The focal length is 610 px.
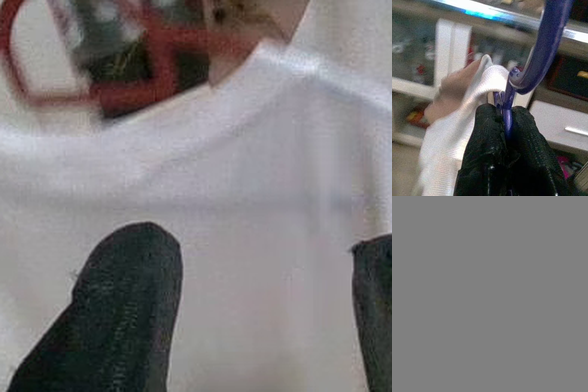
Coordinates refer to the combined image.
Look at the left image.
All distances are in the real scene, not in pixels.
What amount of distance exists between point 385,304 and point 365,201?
0.188 m

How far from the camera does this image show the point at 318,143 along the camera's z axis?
0.254 m

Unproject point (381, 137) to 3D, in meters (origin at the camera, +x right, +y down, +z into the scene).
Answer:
(0.075, -0.024, 0.245)

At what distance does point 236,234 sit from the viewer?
11.78 inches

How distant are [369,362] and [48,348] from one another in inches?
2.06

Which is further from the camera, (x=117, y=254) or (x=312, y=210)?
(x=312, y=210)

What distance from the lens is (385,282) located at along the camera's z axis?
84mm

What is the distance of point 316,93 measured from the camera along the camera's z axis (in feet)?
0.790

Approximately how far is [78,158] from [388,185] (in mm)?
144

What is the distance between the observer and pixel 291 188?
272 mm

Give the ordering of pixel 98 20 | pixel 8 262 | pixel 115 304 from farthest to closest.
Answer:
pixel 98 20
pixel 8 262
pixel 115 304

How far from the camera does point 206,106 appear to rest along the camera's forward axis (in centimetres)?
25.8

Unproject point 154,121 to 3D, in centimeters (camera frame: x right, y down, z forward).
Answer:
(-1.8, -3.3, 27.0)

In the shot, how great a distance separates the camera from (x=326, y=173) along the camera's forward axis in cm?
26.2

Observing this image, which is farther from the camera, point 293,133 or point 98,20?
point 98,20

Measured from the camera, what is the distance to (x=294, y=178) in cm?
26.8

